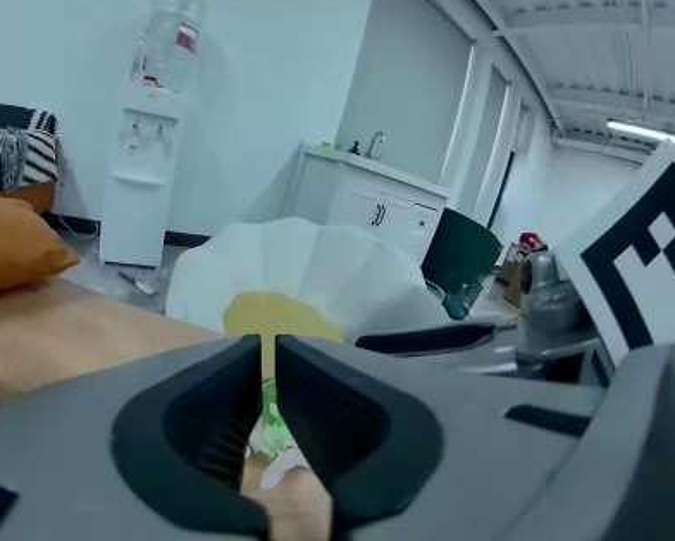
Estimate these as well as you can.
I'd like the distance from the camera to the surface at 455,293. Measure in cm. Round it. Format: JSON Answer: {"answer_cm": 196}
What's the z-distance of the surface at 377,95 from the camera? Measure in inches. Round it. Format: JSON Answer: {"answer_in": 67}
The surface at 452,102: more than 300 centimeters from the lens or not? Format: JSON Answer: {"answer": false}
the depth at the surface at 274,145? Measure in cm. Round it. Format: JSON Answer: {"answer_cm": 137}
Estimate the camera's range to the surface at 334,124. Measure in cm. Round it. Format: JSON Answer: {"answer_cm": 153}
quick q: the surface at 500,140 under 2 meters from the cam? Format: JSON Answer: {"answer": false}
